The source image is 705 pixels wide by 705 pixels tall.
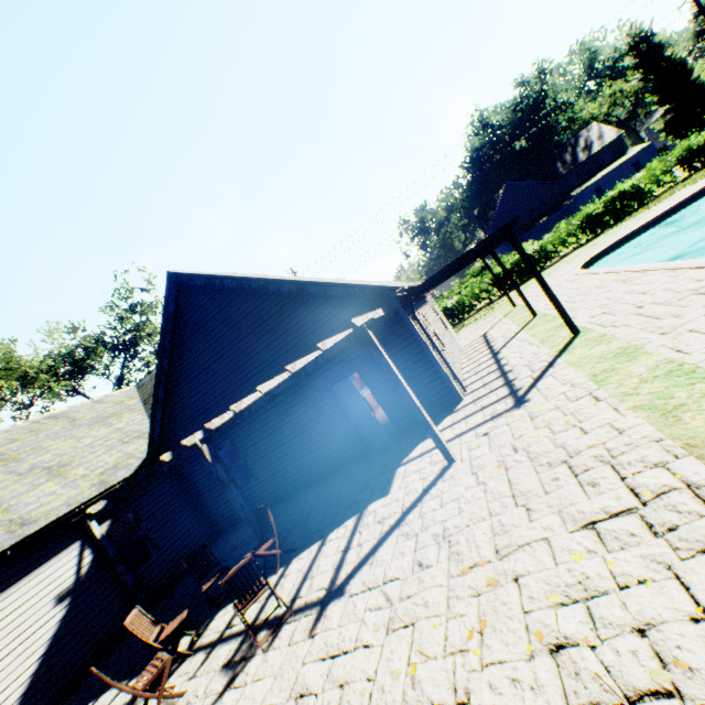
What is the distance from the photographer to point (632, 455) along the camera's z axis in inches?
155

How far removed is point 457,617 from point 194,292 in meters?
10.7

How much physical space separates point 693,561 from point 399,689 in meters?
2.62

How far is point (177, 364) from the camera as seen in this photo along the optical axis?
1178 centimetres

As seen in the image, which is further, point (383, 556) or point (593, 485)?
point (383, 556)

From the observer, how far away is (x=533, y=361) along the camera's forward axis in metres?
8.69

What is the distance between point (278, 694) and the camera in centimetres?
397

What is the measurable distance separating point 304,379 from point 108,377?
2610 cm

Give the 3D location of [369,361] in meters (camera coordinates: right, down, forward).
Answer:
(0.48, 0.26, 9.91)

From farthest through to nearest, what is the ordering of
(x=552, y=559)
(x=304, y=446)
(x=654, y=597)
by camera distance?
(x=304, y=446), (x=552, y=559), (x=654, y=597)

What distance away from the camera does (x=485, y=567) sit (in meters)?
3.78

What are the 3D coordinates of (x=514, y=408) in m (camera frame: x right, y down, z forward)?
(3.20, 1.10, 6.94)

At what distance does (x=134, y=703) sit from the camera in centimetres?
570

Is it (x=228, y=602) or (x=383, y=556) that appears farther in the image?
(x=228, y=602)

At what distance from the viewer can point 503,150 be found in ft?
242

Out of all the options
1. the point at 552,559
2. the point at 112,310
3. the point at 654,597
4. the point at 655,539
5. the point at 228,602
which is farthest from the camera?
the point at 112,310

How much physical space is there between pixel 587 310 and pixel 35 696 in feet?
52.0

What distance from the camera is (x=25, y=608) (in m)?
7.99

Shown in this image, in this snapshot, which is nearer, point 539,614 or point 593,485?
point 539,614

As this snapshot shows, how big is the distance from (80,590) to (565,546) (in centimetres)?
1127

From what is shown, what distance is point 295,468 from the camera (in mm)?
11273

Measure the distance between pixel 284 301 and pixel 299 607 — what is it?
7.38 metres

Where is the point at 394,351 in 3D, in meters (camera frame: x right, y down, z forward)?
(1.16, -0.02, 9.65)
